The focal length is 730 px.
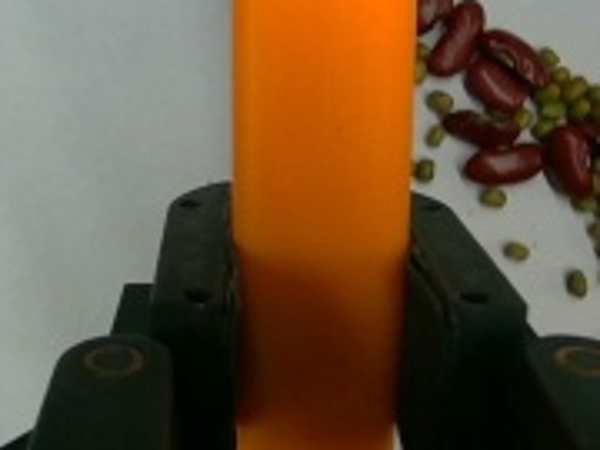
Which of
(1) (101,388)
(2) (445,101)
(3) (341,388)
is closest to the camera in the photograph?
(1) (101,388)

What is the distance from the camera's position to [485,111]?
159 millimetres

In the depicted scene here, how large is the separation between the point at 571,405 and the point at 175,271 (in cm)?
4.0

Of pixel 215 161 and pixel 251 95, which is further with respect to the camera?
pixel 215 161

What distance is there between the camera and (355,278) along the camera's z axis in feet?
0.271

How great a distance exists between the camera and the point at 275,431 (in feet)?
0.280

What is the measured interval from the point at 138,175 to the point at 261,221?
0.087 m

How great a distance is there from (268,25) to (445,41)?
3.43 inches

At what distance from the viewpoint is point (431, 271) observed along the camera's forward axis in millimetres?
81

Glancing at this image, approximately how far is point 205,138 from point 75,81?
0.107 feet

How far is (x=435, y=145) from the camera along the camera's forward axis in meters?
0.159

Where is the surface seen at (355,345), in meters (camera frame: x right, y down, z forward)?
(0.006, 0.014, 0.084)

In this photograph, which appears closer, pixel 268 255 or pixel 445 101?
pixel 268 255

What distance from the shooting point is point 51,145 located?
0.528 feet

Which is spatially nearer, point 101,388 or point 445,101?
point 101,388

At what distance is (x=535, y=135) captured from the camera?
0.520 ft

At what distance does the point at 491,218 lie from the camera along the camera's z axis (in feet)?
0.529

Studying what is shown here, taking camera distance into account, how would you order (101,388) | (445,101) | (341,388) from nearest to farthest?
1. (101,388)
2. (341,388)
3. (445,101)

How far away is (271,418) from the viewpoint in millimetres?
85

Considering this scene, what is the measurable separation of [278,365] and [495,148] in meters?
0.091

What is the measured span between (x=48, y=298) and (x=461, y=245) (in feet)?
0.362

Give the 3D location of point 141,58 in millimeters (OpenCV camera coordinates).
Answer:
(-36, -37, 159)

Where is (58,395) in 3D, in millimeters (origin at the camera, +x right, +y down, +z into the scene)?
(-21, 15, 62)
